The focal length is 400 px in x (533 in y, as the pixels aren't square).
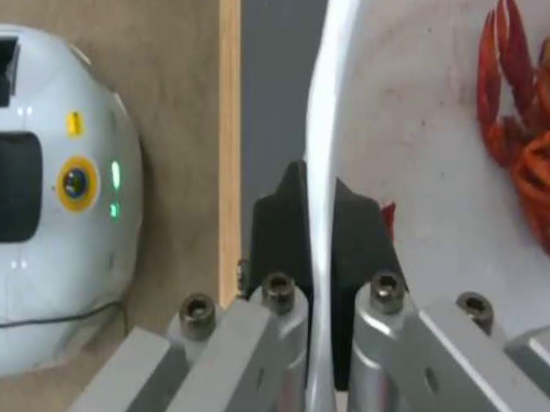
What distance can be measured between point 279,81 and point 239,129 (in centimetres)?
3.8

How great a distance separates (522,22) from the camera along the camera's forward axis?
18.5 centimetres

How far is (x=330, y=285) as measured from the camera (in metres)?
0.102

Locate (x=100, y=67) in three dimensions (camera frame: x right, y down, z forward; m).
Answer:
(-0.475, -0.283, 1.073)

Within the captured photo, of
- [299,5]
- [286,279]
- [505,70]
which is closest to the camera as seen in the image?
[286,279]

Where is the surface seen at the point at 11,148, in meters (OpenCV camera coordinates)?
(-0.522, -0.085, 0.780)

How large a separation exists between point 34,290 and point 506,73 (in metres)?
0.860

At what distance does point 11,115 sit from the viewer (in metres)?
0.812

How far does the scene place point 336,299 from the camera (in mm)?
100

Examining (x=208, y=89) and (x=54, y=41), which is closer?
(x=54, y=41)

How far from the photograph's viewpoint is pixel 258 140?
27.6cm

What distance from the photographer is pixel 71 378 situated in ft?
3.322

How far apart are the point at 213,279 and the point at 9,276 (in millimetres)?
446

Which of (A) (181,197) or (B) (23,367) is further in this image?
(A) (181,197)

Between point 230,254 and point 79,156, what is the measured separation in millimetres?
654

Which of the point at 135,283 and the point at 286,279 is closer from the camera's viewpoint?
the point at 286,279

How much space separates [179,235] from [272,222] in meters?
0.962

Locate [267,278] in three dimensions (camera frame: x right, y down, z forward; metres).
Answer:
(-0.002, 0.013, 0.096)

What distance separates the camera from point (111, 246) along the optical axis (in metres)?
0.850

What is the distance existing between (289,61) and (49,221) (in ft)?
2.295

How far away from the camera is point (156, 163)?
3.458 ft

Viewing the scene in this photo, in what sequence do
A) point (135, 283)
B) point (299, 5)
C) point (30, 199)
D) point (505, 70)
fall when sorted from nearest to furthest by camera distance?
point (505, 70) → point (299, 5) → point (30, 199) → point (135, 283)

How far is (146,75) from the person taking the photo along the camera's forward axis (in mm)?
1066
